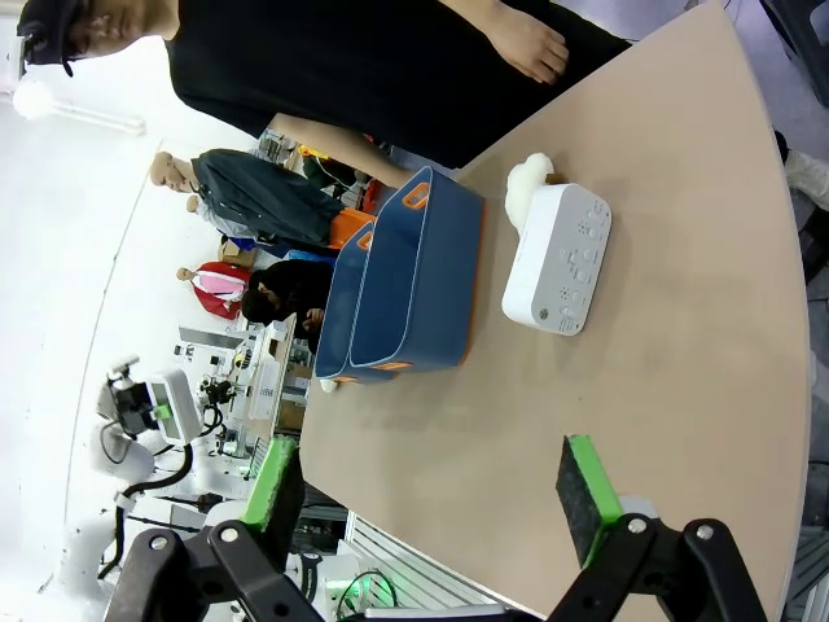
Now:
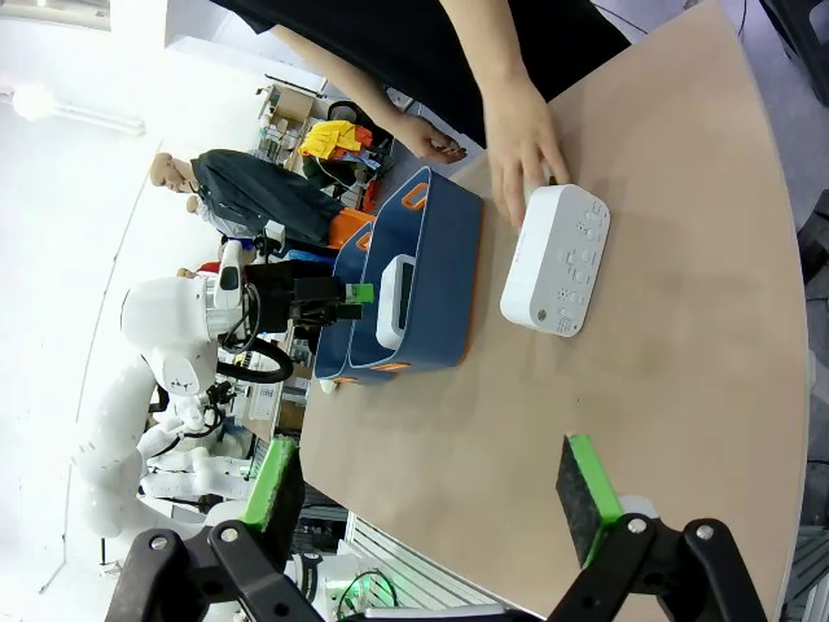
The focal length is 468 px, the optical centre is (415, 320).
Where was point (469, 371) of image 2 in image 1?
[471, 370]
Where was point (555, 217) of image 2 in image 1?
[557, 216]
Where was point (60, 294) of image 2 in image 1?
[60, 294]
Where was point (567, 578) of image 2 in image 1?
[567, 578]
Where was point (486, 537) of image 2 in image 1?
[487, 536]
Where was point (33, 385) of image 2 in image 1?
[32, 384]
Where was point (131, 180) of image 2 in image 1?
[131, 180]
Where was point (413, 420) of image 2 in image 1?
[414, 420]
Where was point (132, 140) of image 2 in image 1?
[133, 140]
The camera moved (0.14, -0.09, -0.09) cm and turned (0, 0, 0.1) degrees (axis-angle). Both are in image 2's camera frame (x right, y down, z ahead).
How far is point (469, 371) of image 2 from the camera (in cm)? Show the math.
Match in image 1: (471, 370)
Lens distortion: small
Without the rotation = (471, 370) rotated by (0, 0, -0.1) degrees = (471, 370)
Disparity in x = 471 - 469 = 2 px, too small to triangulate
Depth ≈ 58.1 cm
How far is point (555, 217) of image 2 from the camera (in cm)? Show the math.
Match in image 1: (557, 216)
Lens distortion: small
Without the rotation = (557, 216) rotated by (0, 0, -0.1) degrees = (557, 216)
Disparity in x = 557 - 555 = 2 px, too small to triangulate
Depth ≈ 39.4 cm
